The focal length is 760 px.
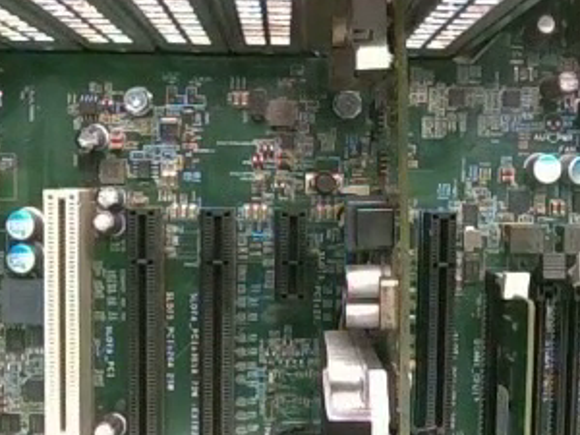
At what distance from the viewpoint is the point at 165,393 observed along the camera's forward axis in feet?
0.711

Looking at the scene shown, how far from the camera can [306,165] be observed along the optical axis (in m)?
0.215

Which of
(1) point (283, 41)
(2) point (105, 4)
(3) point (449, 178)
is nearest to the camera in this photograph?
(2) point (105, 4)

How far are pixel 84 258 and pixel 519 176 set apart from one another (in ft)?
0.404

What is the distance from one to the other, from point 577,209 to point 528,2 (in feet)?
0.276

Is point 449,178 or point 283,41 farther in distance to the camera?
point 449,178

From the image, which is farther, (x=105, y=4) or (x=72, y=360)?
(x=72, y=360)

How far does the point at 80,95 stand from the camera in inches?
8.41

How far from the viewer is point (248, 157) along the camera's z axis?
21.5cm

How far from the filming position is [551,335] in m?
0.215

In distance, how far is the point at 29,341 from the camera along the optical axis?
216 mm

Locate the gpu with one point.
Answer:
[358, 408]

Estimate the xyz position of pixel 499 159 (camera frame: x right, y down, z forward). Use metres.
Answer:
(0.060, -0.016, 0.215)

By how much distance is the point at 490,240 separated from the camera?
0.216 m

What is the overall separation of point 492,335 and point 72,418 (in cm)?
11.8

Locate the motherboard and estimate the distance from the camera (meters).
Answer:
(176, 120), 0.214 meters

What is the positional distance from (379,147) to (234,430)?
90 millimetres

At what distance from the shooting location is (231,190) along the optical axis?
21.5 centimetres

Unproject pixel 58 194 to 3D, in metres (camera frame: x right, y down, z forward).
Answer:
(-0.061, -0.006, 0.202)
